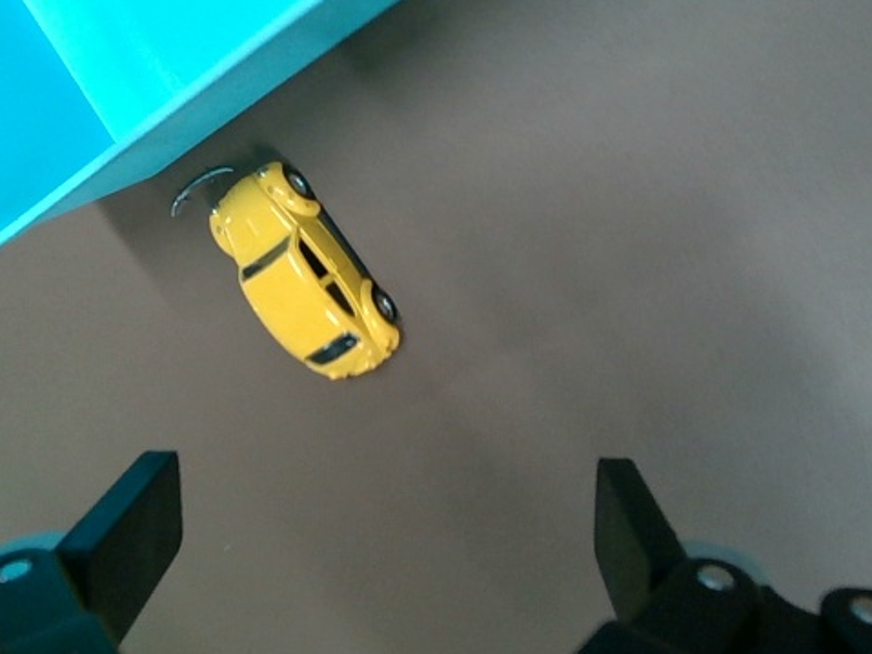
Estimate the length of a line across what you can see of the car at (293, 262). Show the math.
Actual size ≈ 12.2 cm
Edges: (216, 168), (378, 365)
Apparent size = sqrt((378 - 216)^2 + (365 - 168)^2) = 255 px
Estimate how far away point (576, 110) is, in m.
0.294
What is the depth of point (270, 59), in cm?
25.0
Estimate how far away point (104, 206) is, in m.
0.355
